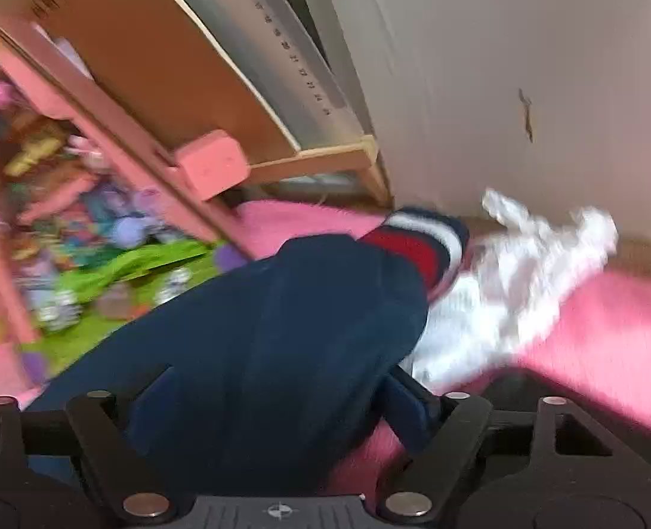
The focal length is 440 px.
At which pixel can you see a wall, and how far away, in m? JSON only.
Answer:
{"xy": [539, 6], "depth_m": 0.171}

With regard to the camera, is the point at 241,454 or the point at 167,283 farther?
the point at 167,283

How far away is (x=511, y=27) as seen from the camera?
0.617 ft

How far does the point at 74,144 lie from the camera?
0.199 m

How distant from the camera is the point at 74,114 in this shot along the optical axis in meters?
0.188

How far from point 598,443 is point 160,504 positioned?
0.079m

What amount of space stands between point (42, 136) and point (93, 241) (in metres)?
0.064

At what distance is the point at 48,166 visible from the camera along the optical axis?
0.649 feet

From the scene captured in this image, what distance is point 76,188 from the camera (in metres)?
0.207

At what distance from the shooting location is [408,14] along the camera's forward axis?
0.215 metres

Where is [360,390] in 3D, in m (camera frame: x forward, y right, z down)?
(0.129, 0.011, 0.037)

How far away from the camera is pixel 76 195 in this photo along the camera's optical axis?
0.683 feet

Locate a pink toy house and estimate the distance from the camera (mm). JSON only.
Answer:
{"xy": [43, 156], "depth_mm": 195}

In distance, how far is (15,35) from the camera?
157 millimetres

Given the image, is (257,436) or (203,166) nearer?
(257,436)

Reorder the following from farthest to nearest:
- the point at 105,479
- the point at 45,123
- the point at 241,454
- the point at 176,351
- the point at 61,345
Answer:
the point at 61,345, the point at 45,123, the point at 176,351, the point at 241,454, the point at 105,479

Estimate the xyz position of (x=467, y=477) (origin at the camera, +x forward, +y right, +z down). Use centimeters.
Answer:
(6.6, 2.4, 3.5)

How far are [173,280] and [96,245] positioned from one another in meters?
0.047

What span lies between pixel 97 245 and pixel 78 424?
0.549 ft
